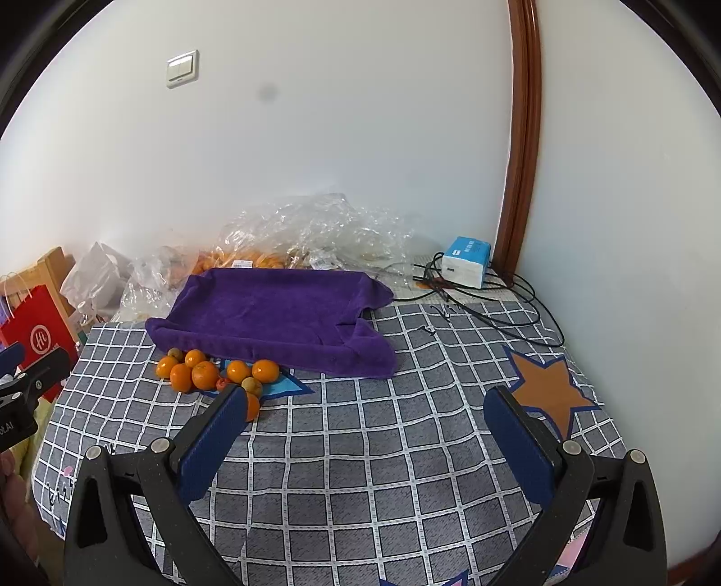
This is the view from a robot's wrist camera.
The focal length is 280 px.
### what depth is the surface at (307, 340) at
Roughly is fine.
40 centimetres

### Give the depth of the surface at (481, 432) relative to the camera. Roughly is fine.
27 centimetres

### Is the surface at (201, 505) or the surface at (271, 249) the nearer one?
the surface at (201, 505)

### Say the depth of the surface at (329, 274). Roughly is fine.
51 centimetres

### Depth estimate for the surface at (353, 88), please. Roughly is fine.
46 centimetres

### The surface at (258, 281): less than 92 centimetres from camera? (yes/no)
yes

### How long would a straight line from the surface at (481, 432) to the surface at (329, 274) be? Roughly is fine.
37 centimetres

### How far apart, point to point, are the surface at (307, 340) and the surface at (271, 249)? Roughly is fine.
28 centimetres

